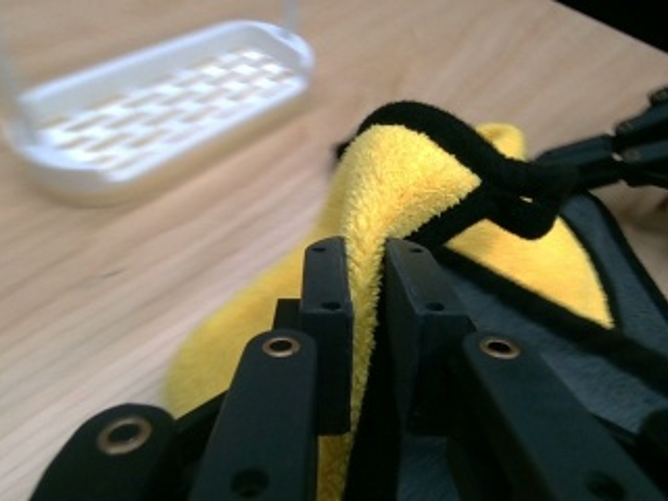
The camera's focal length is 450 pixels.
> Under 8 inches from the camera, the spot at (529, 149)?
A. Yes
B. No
B. No
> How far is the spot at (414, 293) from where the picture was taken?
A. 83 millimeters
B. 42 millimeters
A. 83 millimeters
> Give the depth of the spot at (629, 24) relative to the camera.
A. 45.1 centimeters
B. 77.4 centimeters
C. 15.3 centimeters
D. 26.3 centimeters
A. 45.1 centimeters
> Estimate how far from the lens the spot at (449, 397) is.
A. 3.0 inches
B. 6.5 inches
A. 3.0 inches
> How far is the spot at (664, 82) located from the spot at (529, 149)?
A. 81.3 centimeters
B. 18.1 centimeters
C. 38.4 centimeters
B. 18.1 centimeters
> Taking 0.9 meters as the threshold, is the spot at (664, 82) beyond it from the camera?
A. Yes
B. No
B. No
